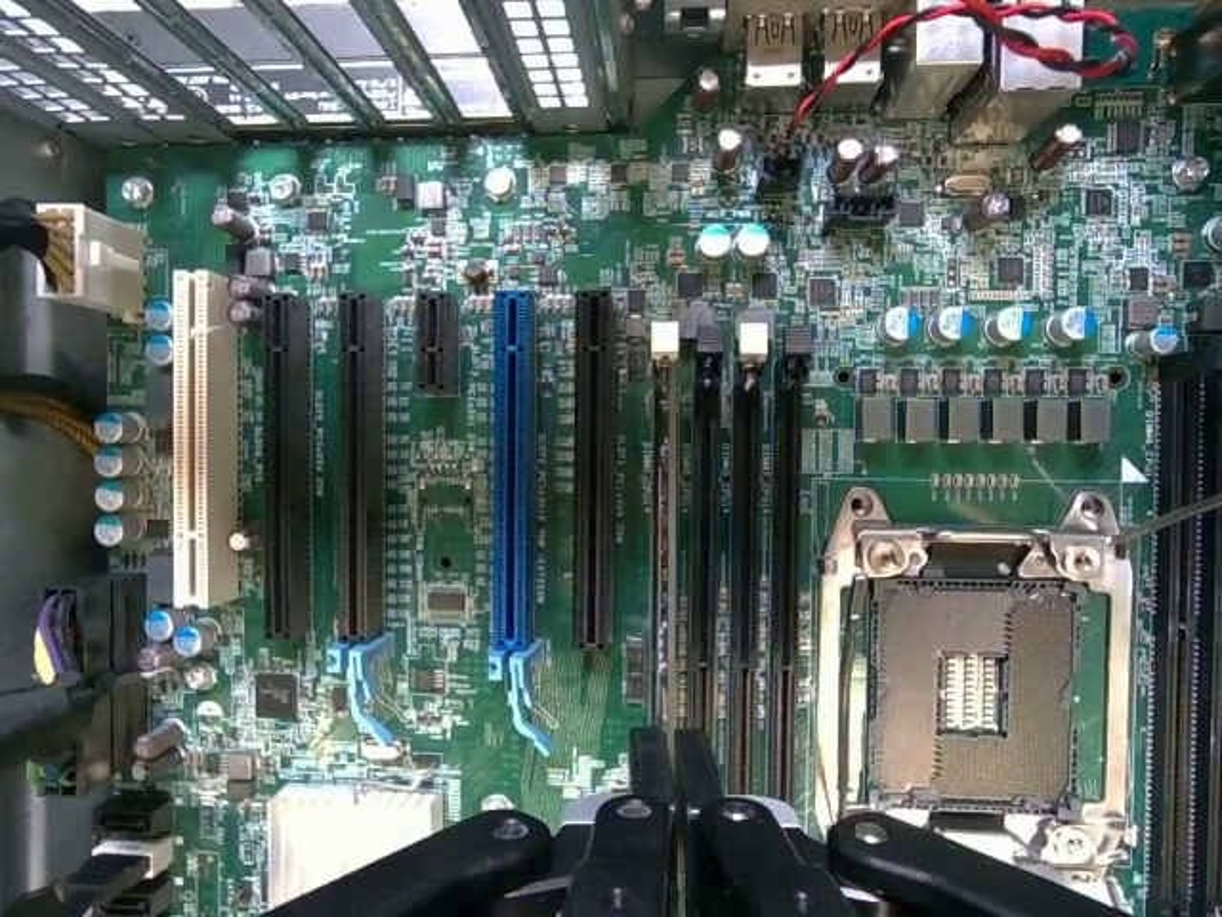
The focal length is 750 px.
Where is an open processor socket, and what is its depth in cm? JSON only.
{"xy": [967, 677], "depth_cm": 18.8}
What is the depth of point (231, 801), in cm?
20.6
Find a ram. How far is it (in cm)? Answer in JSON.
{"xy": [661, 535], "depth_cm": 19.1}
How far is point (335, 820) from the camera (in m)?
0.20
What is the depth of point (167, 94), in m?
0.18
